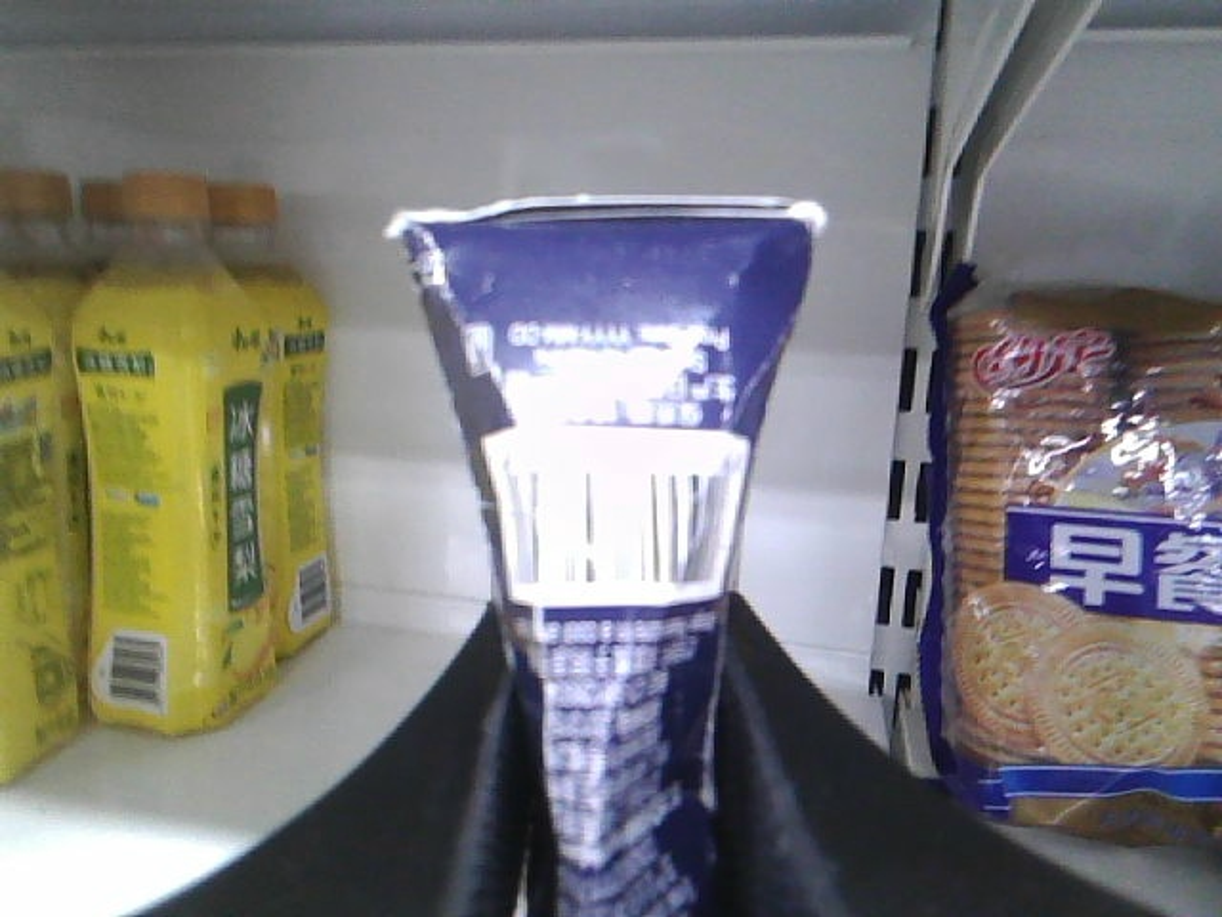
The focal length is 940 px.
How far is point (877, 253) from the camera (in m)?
0.396
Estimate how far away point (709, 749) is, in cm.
8.1
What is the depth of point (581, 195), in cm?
41.8
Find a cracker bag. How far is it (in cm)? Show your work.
Pixel: (1072, 640)
Edge pixels: (1072, 289), (1072, 830)
Span in pixels = 830 − 289 = 541 px
Physical span ≈ 18.3 cm
Depth = focal length × physical span / span in pixels = 940 × 18.3 / 541 = 31.8 cm
